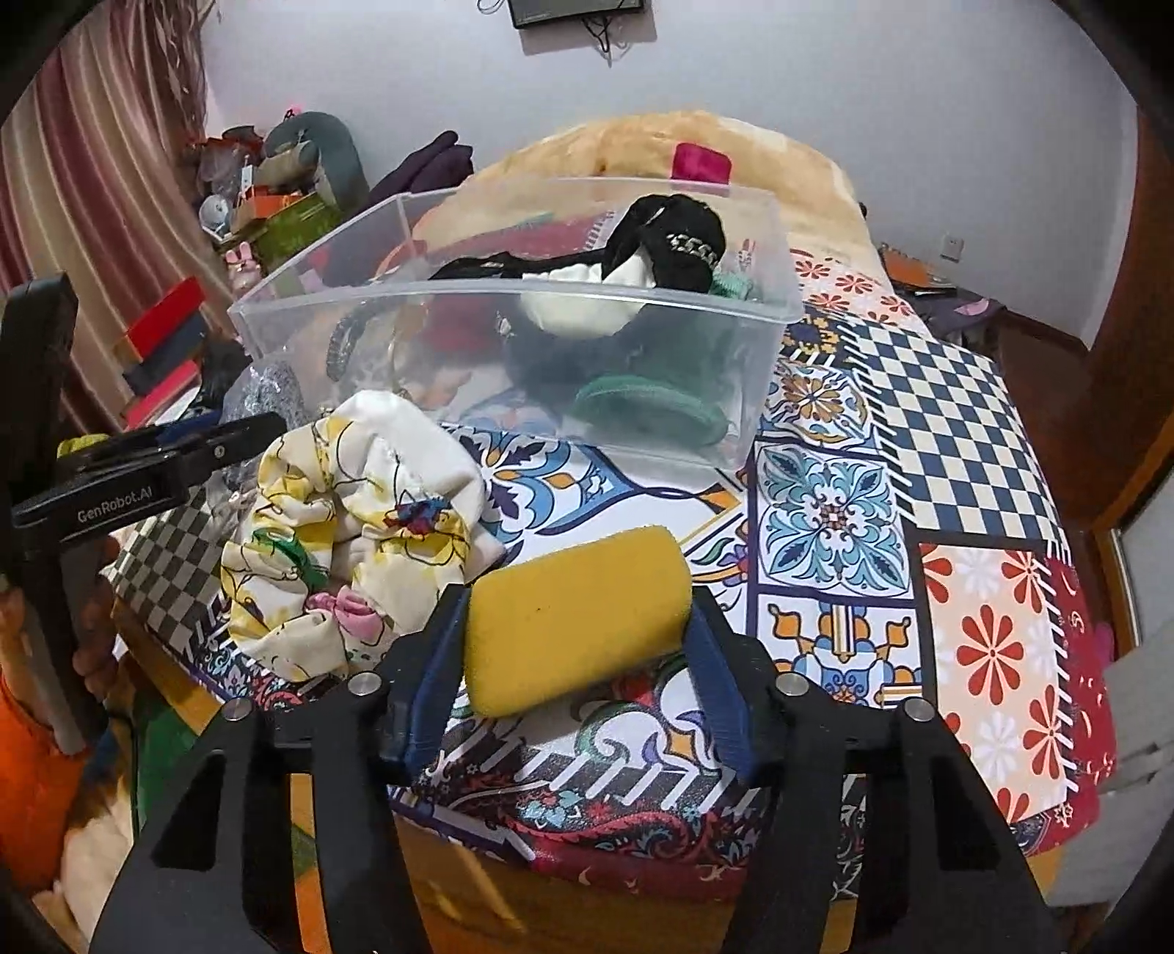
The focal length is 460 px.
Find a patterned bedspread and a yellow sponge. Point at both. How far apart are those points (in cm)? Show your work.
Patterned bedspread: pixel (886, 541), depth ≈ 14.3 cm
Yellow sponge: pixel (556, 624), depth ≈ 10.7 cm
Offset in the image plane ≈ 12.4 cm
Depth offset = 14.3 − 10.7 = 3.6 cm
Distance = √(offset in the image plane² + depth offset²) = √(12.4² + 3.6²) = 12.9 cm
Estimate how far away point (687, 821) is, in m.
0.093
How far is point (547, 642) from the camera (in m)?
0.105
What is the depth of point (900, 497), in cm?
15.4
